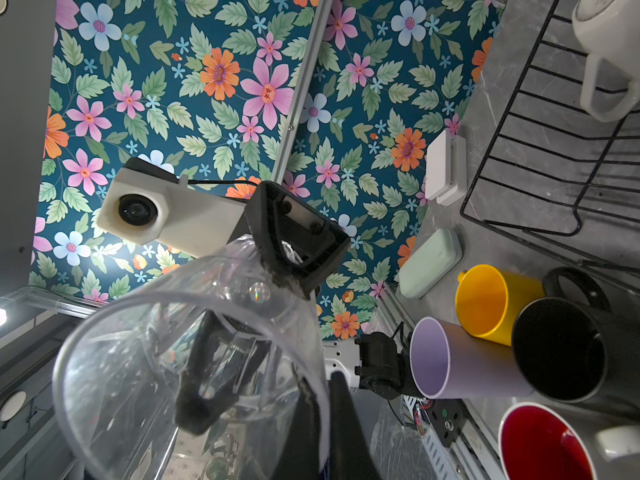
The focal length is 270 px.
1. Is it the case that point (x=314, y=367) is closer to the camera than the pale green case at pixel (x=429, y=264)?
Yes.
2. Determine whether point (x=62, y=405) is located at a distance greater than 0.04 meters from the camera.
Yes.
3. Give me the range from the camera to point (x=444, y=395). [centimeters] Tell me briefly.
In this image, the depth of point (x=444, y=395) is roughly 30.5 centimeters.
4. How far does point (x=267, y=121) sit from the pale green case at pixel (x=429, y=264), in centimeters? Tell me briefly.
Between the pale green case at pixel (x=429, y=264) and point (x=267, y=121), the distance is 49.5 centimeters.
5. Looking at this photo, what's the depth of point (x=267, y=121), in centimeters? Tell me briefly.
The camera sees point (x=267, y=121) at a depth of 66.7 centimeters.
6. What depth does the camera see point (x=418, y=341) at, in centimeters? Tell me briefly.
The camera sees point (x=418, y=341) at a depth of 37.0 centimeters.
